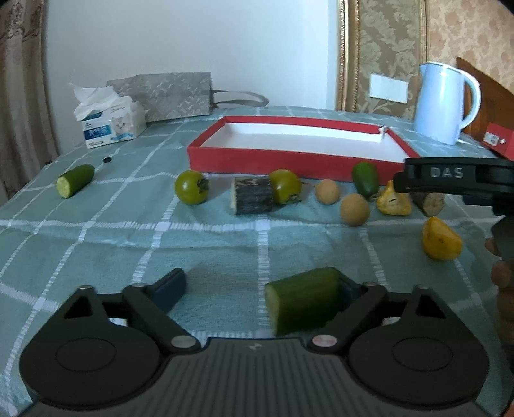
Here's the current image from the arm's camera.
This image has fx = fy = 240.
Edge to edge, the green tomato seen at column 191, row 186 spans 0.034 metres.
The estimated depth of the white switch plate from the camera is 0.704 metres.
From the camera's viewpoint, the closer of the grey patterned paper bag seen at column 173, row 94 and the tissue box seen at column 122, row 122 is the tissue box.
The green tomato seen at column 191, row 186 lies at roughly 0.224 metres from the camera.
